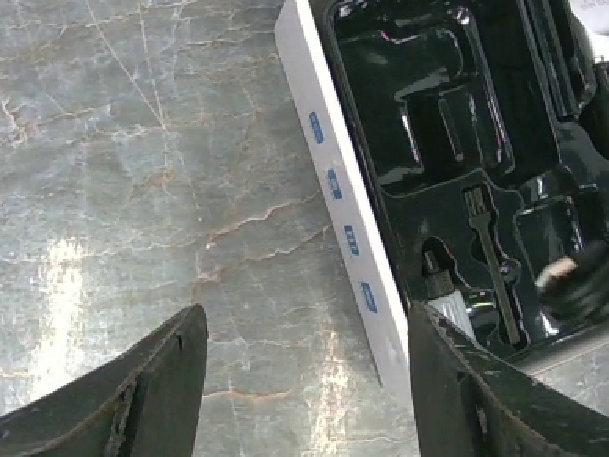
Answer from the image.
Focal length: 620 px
Drag the black-and-silver clipper at (x=603, y=19) horizontally toward the nearest side edge of the frame. Which of its sides is at the back, right or left? Left.
Are both of these false from the camera's view: 'the black-and-silver clipper at (x=603, y=19) is left of the gripper' and 'the gripper is right of the black-and-silver clipper at (x=603, y=19)'? Yes.
